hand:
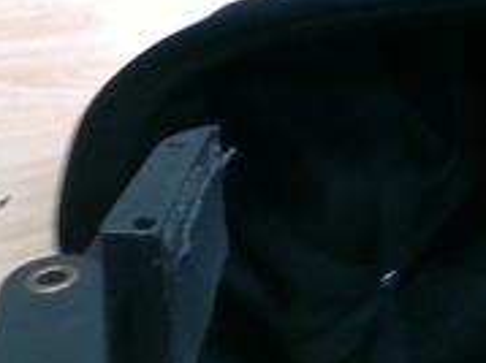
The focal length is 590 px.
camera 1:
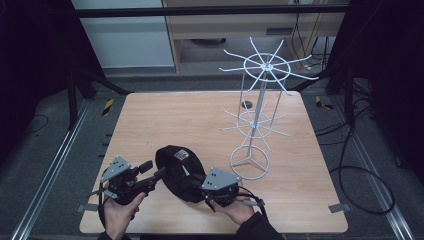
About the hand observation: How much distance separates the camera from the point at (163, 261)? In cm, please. 7.2 centimeters
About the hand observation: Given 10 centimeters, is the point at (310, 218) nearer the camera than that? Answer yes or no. no
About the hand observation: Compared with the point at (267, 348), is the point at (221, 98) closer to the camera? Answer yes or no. yes
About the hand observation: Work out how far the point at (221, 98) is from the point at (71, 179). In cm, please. 5.0 centimeters
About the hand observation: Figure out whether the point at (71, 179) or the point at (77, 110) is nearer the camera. the point at (71, 179)
